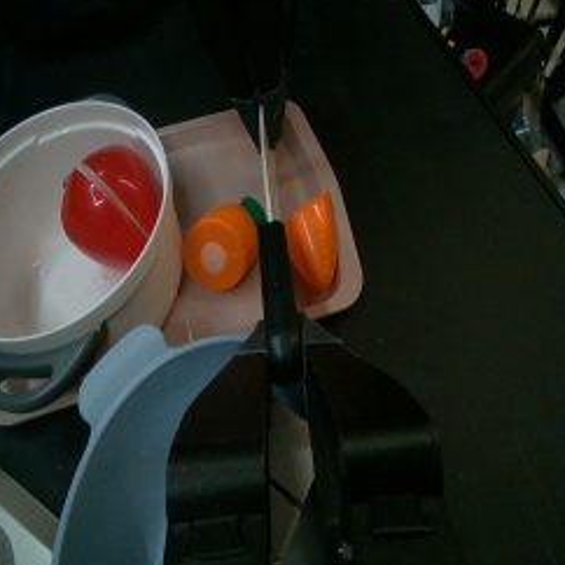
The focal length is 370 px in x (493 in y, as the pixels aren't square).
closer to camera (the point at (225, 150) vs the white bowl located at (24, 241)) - The white bowl located at (24, 241)
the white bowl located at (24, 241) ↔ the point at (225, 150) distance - 12 centimeters
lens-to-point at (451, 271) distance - 21 centimeters
